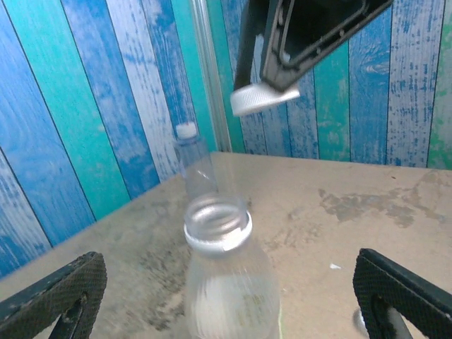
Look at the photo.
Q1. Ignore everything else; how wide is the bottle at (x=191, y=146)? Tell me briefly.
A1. 5.3 centimetres or so.

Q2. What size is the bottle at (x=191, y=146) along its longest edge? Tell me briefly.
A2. I'd say 12.4 centimetres.

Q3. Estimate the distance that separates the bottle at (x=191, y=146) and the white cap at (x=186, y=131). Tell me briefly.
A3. I'd say 2.6 centimetres.

